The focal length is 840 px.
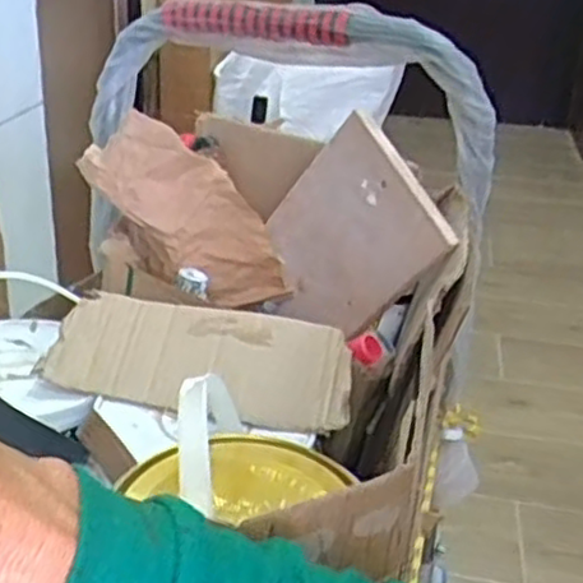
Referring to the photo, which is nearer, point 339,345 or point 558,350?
point 339,345

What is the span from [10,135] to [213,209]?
1.625ft

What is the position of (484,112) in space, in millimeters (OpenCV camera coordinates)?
(183, -170, 815)

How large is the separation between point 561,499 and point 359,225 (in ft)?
3.174

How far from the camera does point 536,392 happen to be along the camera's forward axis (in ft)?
5.879

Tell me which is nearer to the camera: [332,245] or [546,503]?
[332,245]

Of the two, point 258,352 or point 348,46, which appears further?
point 348,46

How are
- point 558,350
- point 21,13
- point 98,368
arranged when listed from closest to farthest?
point 98,368 < point 21,13 < point 558,350

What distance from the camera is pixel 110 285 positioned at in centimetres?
74.2

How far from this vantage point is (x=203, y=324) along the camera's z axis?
2.258 ft

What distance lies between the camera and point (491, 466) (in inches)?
62.21

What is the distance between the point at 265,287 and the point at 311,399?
168 mm

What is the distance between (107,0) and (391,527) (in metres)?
1.111

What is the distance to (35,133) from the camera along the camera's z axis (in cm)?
116.3

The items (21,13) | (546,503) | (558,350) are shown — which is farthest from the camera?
(558,350)

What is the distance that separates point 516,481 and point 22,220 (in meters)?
0.976

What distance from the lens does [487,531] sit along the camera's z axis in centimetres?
143.8

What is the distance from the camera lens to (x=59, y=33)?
4.404 ft

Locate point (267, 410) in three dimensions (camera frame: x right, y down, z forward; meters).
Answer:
(-0.019, 0.092, 0.654)

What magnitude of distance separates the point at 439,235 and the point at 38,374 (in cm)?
33.8

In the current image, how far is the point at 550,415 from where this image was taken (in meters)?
1.715

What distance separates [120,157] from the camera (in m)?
0.713

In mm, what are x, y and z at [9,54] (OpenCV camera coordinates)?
(-365, -307, 1071)
